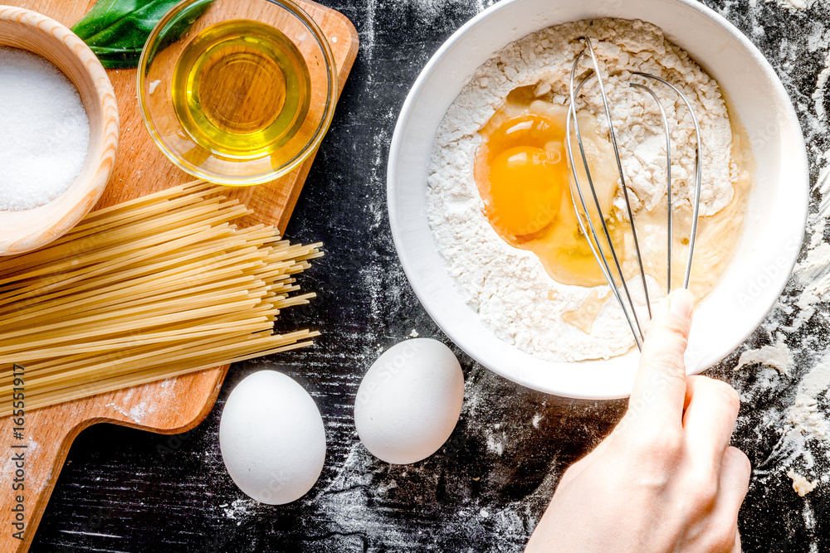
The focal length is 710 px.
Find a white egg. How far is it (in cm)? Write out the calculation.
Location: (272, 439)
Endpoints: (261, 371), (282, 503)
Size in the image = √((282 − 261)² + (503 − 371)²) = 134 px
Actual size ≈ 5.5 cm
Depth = focal length × actual size ÷ size in the image = 710 × 5.5 ÷ 134 = 29.1 cm
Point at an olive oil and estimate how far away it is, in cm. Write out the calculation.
Location: (241, 90)
Endpoints: (208, 27), (280, 163)
Size in the image = √((280 − 208)² + (163 − 27)²) = 154 px
Actual size ≈ 6.6 cm
Depth = focal length × actual size ÷ size in the image = 710 × 6.6 ÷ 154 = 30.4 cm
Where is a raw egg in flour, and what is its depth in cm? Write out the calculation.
Location: (544, 185)
Endpoints: (510, 95), (584, 284)
Size in the image = √((584 − 510)² + (284 − 95)²) = 203 px
Actual size ≈ 8.6 cm
Depth = focal length × actual size ÷ size in the image = 710 × 8.6 ÷ 203 = 30.1 cm
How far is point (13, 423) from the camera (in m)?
0.307
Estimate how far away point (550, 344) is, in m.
0.292
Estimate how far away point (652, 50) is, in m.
0.287
